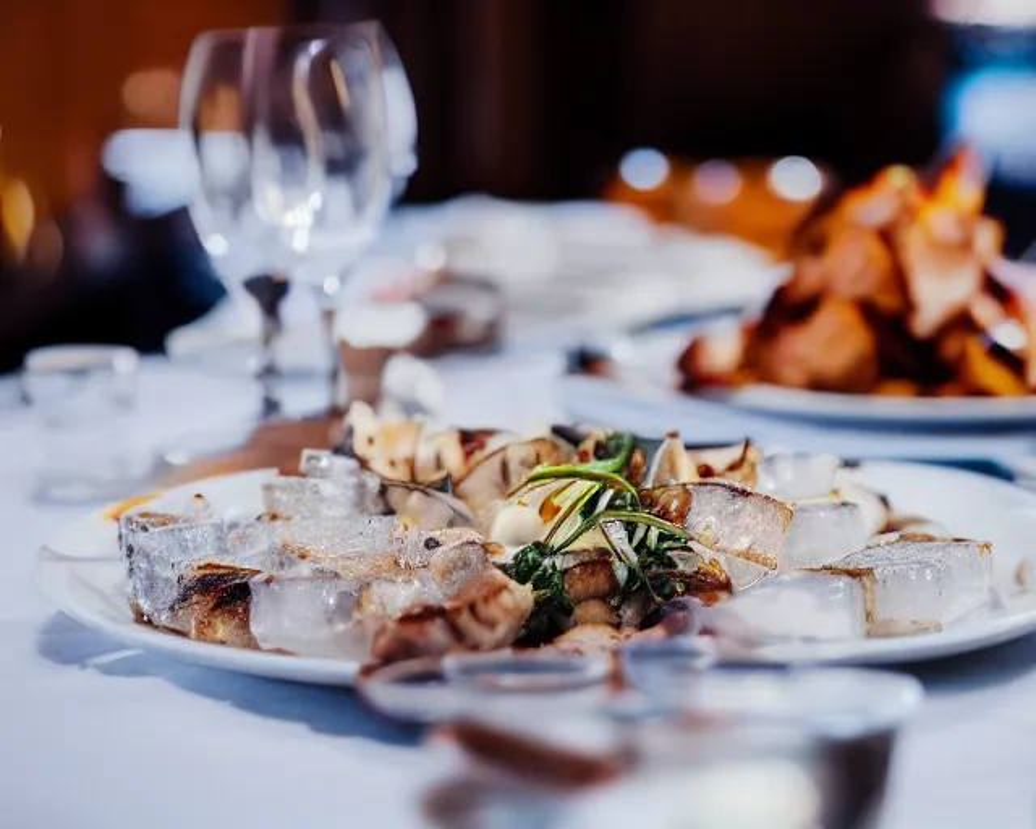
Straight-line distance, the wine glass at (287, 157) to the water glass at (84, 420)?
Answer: 15.9 centimeters
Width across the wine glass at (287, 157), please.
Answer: 8.6 centimeters
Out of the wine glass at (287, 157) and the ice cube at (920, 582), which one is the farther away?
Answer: The wine glass
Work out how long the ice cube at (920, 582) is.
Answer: 4.6 centimeters
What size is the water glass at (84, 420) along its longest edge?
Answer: 6.4 centimeters
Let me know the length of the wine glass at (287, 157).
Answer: 17.4 centimeters
